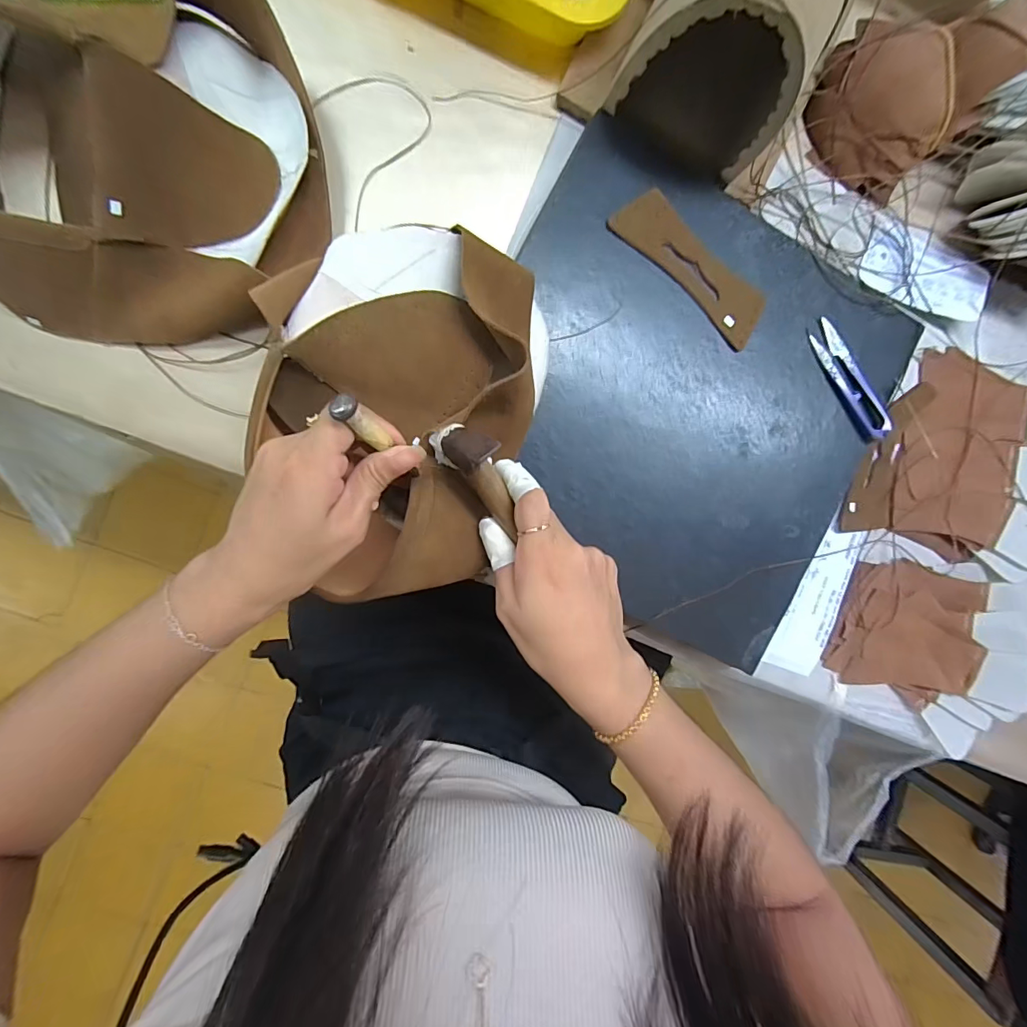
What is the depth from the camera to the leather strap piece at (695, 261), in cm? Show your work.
Edges: (627, 204), (755, 328)
Physical size parallel to the image plane ≈ 12.9 cm
Size in the image = √((755 - 627)² + (328 - 204)²) = 178 px
Focal length ≈ 460 px
Depth = focal length · physical size / size in the image = 460 · 12.9 / 178 = 33.3 cm
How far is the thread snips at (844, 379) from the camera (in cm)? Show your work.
Edges: (818, 323), (888, 435)
Physical size parallel to the image plane ≈ 10.0 cm
Size in the image = √((888 - 818)² + (435 - 323)²) = 132 px
Depth = focal length · physical size / size in the image = 460 · 10.0 / 132 = 34.8 cm
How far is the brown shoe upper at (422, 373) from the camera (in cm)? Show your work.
Edges: (396, 227), (396, 595)
Physical size parallel to the image plane ≈ 23.2 cm
Size in the image = 595 - 227 = 368 px
Depth = focal length · physical size / size in the image = 460 · 23.2 / 368 = 29.0 cm
